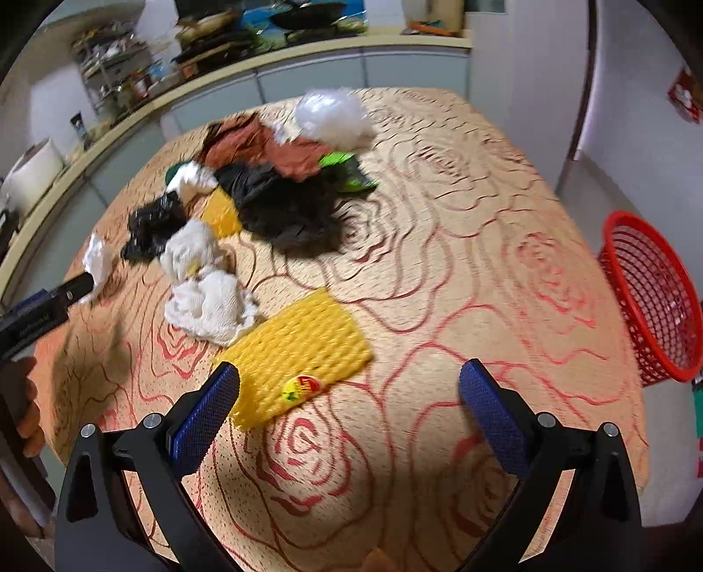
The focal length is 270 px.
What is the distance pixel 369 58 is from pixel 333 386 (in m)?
0.971

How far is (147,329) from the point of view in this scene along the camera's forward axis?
164mm

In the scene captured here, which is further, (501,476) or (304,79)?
(304,79)

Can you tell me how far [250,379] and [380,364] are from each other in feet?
0.213

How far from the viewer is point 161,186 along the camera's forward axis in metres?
0.307

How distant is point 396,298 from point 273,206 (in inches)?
3.54

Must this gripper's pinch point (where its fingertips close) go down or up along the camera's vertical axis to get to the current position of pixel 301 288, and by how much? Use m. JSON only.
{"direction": "up", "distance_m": 0.037}

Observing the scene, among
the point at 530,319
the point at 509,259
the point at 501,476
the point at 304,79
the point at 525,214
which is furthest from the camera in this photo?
the point at 304,79

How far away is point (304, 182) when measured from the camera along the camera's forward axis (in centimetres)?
14.8

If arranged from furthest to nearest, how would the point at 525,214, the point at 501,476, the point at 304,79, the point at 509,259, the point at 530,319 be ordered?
the point at 304,79
the point at 525,214
the point at 509,259
the point at 530,319
the point at 501,476

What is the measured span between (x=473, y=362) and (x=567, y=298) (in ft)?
0.317

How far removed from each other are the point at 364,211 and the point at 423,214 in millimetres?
45

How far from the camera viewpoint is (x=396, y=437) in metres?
0.111

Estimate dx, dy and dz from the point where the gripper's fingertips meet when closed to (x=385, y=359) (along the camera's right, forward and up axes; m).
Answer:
(0.018, 0.005, 0.001)

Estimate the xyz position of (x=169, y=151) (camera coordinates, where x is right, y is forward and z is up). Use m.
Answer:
(-0.373, 0.415, 0.286)

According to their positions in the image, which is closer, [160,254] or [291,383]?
[291,383]

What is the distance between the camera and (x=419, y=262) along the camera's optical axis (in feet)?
0.548

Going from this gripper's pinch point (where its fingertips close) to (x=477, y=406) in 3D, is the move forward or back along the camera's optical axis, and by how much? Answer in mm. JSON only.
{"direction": "back", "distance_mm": 38}

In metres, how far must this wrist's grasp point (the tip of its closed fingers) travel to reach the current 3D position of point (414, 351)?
0.033

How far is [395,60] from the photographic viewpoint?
658mm

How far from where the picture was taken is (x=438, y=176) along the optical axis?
0.719ft

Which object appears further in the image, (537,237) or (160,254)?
(160,254)

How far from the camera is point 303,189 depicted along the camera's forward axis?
152 millimetres

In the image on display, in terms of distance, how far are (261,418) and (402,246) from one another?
0.134 m

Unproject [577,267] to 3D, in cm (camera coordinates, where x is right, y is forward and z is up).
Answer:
(16.9, 14.7, 1.6)

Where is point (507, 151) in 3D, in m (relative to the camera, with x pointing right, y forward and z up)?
(0.182, 0.244, 0.159)

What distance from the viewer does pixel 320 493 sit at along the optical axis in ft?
0.324
